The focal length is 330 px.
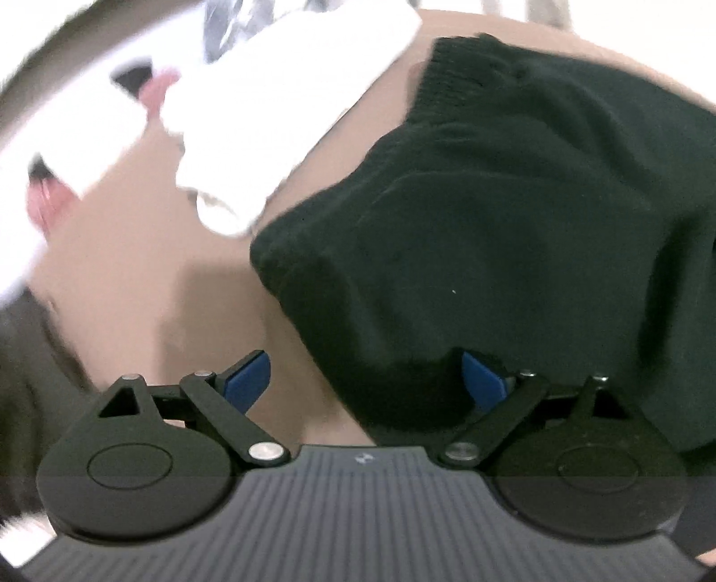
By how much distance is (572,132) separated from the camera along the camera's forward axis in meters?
0.218

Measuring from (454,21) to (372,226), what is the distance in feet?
1.668

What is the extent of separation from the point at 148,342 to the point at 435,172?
271mm

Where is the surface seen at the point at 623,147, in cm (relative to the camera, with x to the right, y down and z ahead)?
(22.1, -11.6, 19.8)

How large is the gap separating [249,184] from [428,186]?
0.143 meters

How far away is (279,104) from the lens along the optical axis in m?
0.294

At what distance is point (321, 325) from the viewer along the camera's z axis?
0.623 feet

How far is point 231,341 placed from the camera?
230 millimetres

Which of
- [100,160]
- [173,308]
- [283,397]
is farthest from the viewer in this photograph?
[100,160]

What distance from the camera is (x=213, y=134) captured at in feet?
0.904

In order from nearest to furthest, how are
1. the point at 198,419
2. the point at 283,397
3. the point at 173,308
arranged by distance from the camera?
the point at 198,419 → the point at 283,397 → the point at 173,308

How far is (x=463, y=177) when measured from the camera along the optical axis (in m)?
0.218

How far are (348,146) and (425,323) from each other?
0.204 m

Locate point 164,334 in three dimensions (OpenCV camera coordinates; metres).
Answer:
(-0.165, 0.042, 0.246)

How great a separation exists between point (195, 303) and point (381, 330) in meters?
0.164

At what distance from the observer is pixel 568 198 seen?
19.8cm

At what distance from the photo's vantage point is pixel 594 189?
19.5cm

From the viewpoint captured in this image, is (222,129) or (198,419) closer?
(198,419)

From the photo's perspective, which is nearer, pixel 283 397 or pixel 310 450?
pixel 310 450

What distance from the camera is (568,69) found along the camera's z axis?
0.252 m

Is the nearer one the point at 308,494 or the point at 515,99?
the point at 308,494

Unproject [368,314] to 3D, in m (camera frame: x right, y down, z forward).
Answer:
(0.004, 0.016, 0.186)

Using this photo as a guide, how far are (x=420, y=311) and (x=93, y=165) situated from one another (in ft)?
2.159
